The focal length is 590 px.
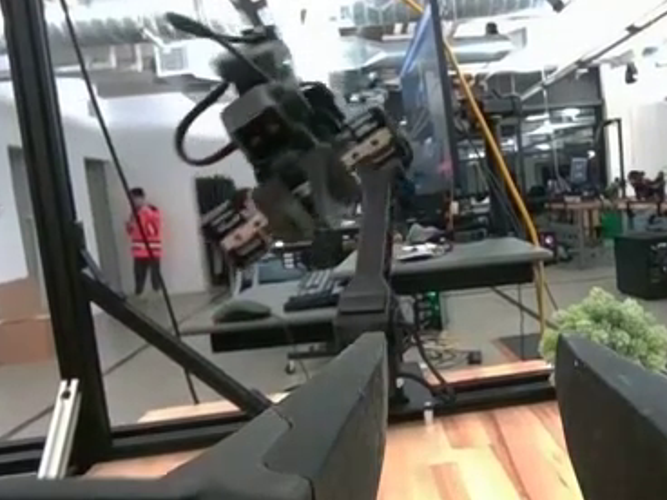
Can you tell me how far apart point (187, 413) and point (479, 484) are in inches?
16.69

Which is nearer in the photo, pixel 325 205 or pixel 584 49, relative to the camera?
pixel 325 205

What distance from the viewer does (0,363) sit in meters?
4.58

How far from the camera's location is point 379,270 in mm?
761

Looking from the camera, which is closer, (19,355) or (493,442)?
(493,442)

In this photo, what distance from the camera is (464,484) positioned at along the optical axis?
54.6 cm

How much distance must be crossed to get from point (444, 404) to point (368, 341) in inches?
26.03

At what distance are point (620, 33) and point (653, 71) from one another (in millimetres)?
475

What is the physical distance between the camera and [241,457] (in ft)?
0.21

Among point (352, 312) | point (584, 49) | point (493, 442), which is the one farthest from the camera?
point (584, 49)

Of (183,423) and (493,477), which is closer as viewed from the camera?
(493,477)

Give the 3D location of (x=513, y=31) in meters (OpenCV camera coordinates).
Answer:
(1.552, -1.879, 4.870)

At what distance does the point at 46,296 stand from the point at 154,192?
480.4cm

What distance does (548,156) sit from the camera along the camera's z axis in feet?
16.74

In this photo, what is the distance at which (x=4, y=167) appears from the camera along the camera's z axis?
518.3 cm

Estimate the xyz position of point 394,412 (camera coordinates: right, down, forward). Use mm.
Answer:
(77, 200, 718)

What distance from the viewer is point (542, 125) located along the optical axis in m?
5.09

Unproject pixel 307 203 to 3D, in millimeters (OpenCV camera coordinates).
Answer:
(-19, -38, 491)

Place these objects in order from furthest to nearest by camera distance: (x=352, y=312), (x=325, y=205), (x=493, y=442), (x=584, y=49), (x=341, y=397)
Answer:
(x=584, y=49), (x=352, y=312), (x=493, y=442), (x=325, y=205), (x=341, y=397)

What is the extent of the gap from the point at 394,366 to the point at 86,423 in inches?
14.33

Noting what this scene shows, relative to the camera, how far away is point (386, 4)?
4.27 metres

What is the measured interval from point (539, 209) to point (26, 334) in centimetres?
419.0

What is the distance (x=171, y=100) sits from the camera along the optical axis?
210.85 inches
